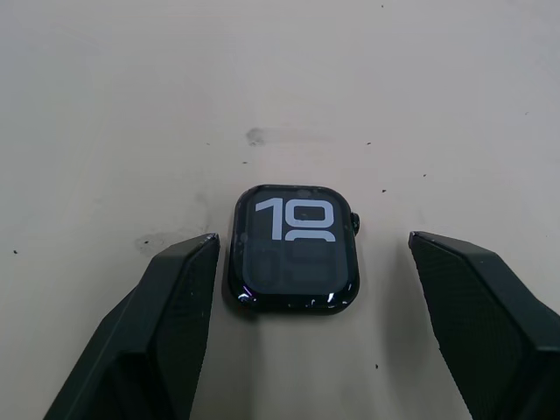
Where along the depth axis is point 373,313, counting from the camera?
9.9 cm
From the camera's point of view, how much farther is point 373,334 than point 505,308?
3.4 cm
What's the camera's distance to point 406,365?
9.2 cm
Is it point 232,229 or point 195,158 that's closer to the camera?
Point 232,229
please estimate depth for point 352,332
9.6 cm
